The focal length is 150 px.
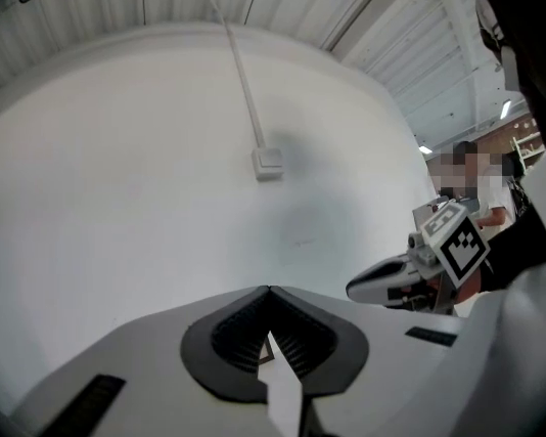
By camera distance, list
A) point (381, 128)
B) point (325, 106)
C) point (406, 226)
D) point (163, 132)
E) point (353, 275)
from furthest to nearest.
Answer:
point (381, 128) → point (406, 226) → point (325, 106) → point (353, 275) → point (163, 132)

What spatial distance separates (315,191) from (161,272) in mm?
529

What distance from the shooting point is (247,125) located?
0.478 meters

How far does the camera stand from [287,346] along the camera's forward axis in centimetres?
8.7

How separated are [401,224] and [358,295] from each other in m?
0.833

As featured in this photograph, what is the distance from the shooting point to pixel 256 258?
41.9cm

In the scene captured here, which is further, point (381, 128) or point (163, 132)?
point (381, 128)

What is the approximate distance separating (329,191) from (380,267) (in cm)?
38.9

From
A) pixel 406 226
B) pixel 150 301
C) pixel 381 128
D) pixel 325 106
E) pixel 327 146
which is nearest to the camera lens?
pixel 150 301

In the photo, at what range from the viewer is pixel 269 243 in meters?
0.441

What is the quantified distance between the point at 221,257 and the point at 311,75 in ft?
3.488

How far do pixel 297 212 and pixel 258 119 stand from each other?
36.2 cm

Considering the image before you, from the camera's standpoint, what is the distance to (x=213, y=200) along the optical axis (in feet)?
1.316

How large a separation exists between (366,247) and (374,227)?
113 millimetres

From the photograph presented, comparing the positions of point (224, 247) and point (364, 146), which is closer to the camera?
point (224, 247)

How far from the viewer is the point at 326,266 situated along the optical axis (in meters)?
0.501

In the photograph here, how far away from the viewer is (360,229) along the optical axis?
1.949ft

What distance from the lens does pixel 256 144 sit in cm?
47.7

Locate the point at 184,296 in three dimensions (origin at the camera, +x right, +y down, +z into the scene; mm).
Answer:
(-220, 198, 337)

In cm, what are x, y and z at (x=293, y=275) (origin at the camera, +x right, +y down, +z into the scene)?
(6.3, 17.3, 45.2)

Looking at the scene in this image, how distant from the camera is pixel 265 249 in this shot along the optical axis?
0.433 meters

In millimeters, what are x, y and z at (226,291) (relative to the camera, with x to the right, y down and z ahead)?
(-120, 191, 376)

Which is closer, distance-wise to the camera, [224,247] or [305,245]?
[224,247]
